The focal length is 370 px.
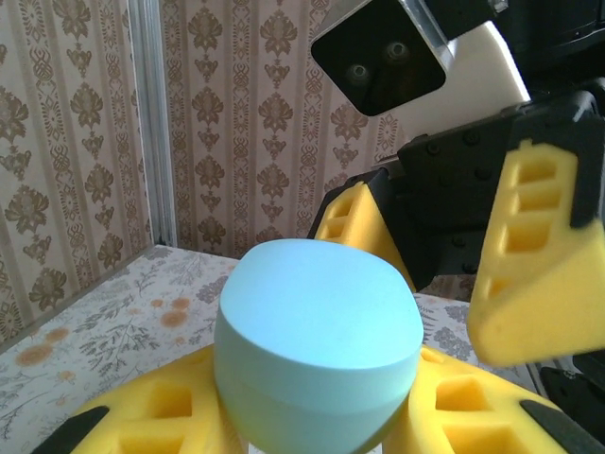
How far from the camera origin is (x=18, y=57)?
49.0cm

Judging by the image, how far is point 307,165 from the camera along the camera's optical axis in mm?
720

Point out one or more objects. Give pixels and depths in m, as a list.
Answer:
- light-blue charging case (317, 340): 0.057 m

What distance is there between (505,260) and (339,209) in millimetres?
77

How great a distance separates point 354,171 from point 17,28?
54.5cm

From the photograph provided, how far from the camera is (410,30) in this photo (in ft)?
0.401

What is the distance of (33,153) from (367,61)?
578 mm

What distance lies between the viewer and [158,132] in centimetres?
75.3

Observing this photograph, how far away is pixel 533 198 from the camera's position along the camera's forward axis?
100 millimetres

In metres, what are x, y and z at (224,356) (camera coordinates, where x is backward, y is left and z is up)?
(-0.061, 0.014, -0.021)

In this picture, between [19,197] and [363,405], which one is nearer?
[363,405]

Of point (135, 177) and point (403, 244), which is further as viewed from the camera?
point (135, 177)

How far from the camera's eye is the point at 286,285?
2.67 inches

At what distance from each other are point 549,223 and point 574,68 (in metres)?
0.144

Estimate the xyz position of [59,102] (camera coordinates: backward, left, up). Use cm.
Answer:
(-55.6, 37.7, 19.1)

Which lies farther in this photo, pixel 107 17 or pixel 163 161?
pixel 163 161

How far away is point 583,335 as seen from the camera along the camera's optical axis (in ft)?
0.285

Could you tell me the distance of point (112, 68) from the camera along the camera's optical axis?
0.646 m
